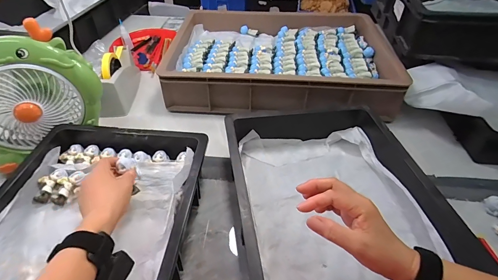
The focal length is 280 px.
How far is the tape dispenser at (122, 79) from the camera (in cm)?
75.5
